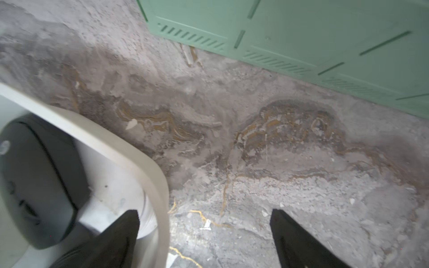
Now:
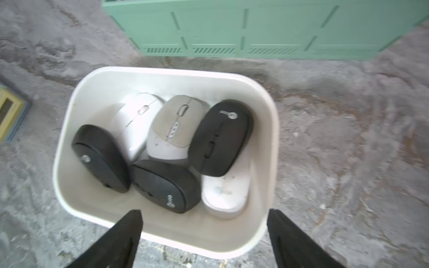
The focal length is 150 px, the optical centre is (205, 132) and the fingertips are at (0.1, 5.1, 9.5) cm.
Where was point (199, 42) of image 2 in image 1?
[263, 47]
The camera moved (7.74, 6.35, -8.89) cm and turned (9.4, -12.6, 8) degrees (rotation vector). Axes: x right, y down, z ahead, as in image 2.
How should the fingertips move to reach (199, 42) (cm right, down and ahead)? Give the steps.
In image 1: (263, 47)
Lens distortion: small
Without the rotation = (263, 47) rotated by (-9.4, 12.6, -8) degrees = (286, 61)
Disparity in x = 286 - 199 = 87 px
Pixels from centre = 286 - 205 = 81 px
Depth = (focal length · move right - pixels from centre · move ahead) / disparity = (150 · 7.74 - 81 · (-8.89)) / 87 = (1161 - (-720.09)) / 87 = 1881.09 / 87 = 21.6 cm
Right of the camera ≈ -0.9 cm
Down from the camera ≈ -12.0 cm
Offset = (right, down, depth) - fingertips = (-0.9, -12.0, 21.6) - (0.1, 5.1, 9.5) = (-1.0, -17.1, 12.1) cm
If I closed now, would that point be between the fingertips? no
